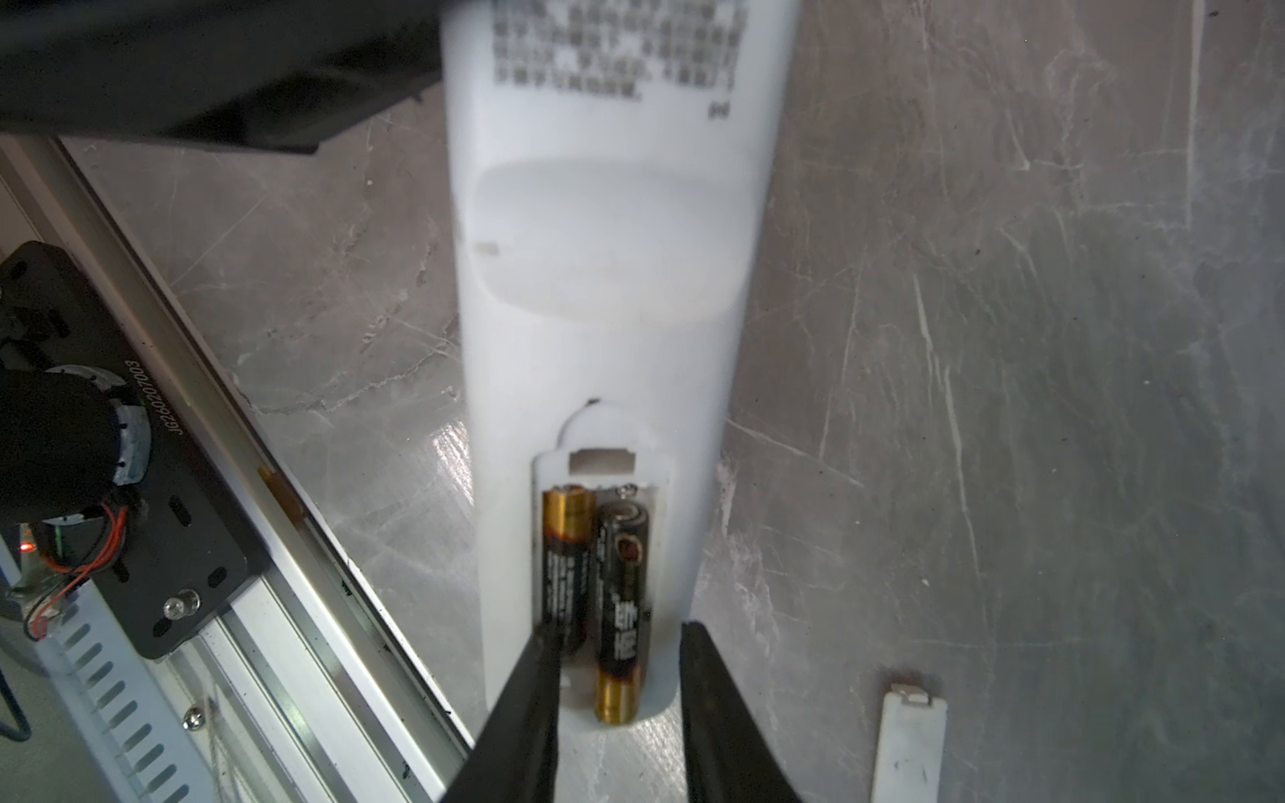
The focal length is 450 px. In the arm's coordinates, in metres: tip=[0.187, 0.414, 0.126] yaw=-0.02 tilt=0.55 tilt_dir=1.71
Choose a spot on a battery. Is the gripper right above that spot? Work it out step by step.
Battery: at (622, 520)
Spot straight below the gripper: (622, 645)
Error right in the picture ≈ 0.000 m
Error up in the picture ≈ 0.026 m
Picture right, in the arm's axes = (cos(yaw), sin(yaw)) = (cos(-0.02), sin(-0.02)) = (1.000, -0.020)
Picture up, in the arm's axes = (-sin(yaw), cos(yaw)) = (0.020, 1.000)
Move = error right * picture right + error up * picture up = 0.000 * (1.000, -0.020) + 0.026 * (0.020, 1.000) = (0.001, 0.026) m
New position = tip + move = (0.187, 0.414) + (0.001, 0.026) = (0.188, 0.440) m
Distance to move = sqrt(0.001^2 + 0.026^2) = 0.026 m
Lined up (within 0.02 m)? 0.026 >= 0.02, so no
